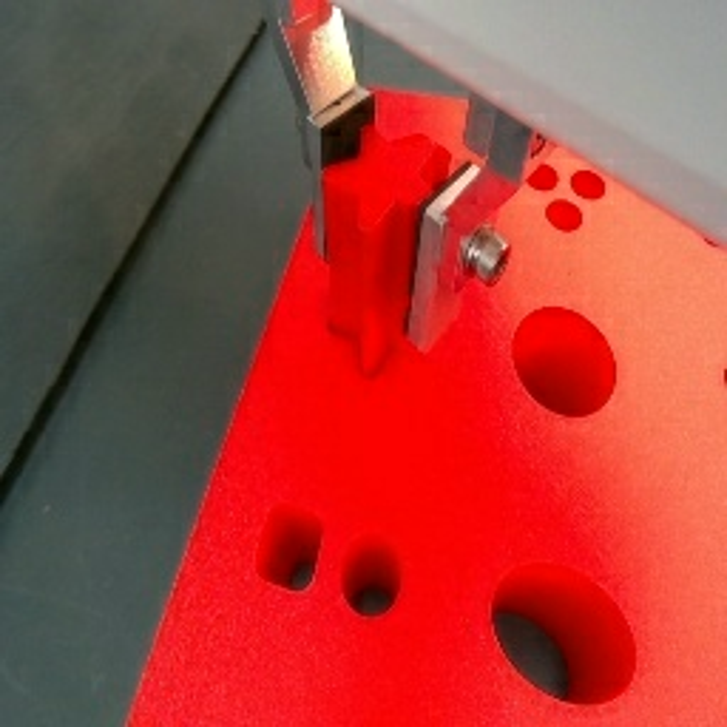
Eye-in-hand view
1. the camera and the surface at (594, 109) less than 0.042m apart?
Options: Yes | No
No
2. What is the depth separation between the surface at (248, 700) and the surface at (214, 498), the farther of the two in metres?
0.024m
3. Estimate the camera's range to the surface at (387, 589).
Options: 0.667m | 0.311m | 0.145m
0.145m
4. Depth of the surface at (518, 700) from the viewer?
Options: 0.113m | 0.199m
0.113m
